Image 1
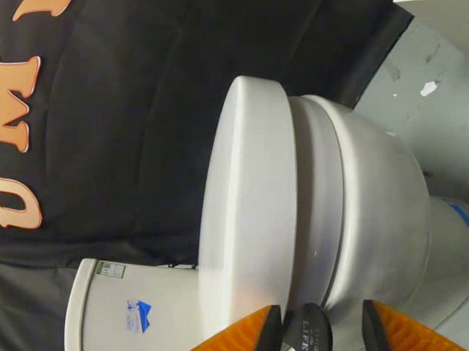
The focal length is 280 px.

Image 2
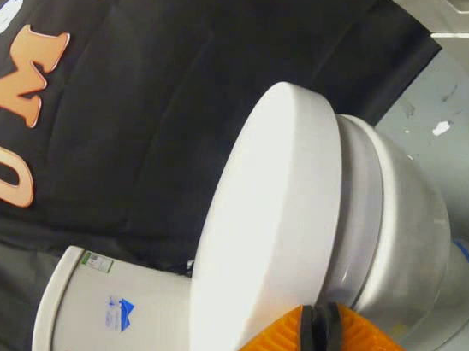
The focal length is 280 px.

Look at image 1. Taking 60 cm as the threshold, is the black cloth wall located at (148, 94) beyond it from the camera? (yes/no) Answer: yes
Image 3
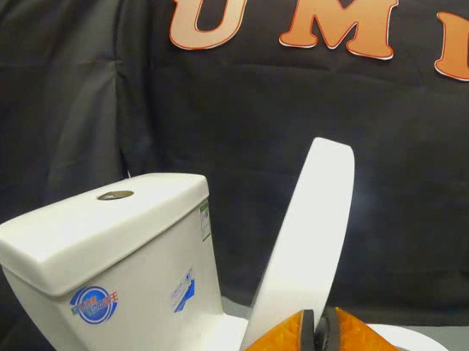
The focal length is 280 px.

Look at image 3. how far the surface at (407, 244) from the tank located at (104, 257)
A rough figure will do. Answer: roughly 104 cm
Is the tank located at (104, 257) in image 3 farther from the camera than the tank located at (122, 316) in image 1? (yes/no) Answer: no
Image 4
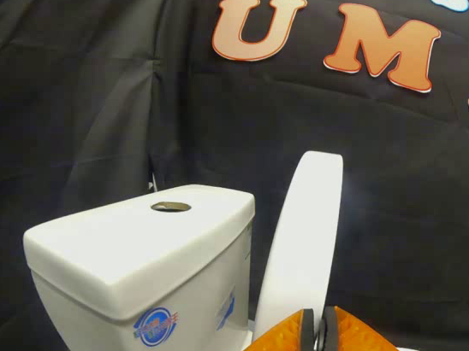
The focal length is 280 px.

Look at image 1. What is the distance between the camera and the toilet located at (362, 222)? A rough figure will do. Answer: roughly 15 cm
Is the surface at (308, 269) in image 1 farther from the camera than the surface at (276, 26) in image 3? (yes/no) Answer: no
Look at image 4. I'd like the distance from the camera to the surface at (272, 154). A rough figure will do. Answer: roughly 99 cm
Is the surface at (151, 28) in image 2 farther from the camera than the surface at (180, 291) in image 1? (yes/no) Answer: yes
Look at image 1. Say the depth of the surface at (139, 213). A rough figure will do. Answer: roughly 122 cm
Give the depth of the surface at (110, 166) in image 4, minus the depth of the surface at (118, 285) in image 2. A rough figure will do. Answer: 41 cm
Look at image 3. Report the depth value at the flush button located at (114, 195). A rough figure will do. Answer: roughly 34 cm
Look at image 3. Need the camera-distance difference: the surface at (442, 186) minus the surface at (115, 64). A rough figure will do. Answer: roughly -19 cm
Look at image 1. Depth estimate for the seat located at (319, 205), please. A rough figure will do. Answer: roughly 17 cm
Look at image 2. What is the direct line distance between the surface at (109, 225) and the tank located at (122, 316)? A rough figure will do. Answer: roughly 84 cm
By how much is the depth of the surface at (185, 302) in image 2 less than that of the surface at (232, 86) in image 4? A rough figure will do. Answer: 48 cm
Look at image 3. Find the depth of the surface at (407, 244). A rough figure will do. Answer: roughly 89 cm
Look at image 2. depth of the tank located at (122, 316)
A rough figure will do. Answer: roughly 45 cm
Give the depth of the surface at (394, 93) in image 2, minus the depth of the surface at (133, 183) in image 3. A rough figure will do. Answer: 45 cm
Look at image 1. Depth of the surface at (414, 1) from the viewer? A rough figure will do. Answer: roughly 22 cm
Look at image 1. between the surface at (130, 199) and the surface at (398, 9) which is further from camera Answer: the surface at (130, 199)
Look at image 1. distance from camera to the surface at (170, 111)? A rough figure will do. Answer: roughly 95 cm
